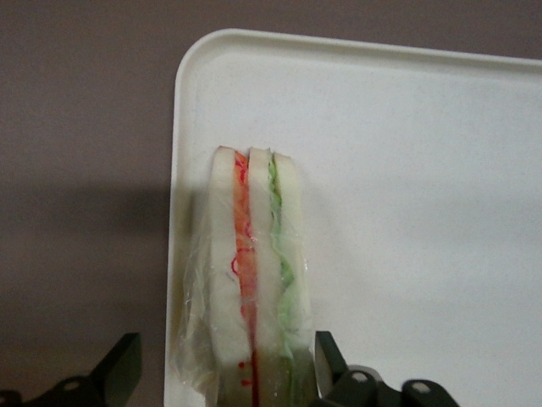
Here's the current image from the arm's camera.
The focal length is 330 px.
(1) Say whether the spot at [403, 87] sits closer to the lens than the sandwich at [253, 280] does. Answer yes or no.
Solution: No
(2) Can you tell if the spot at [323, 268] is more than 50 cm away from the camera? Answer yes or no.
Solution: No
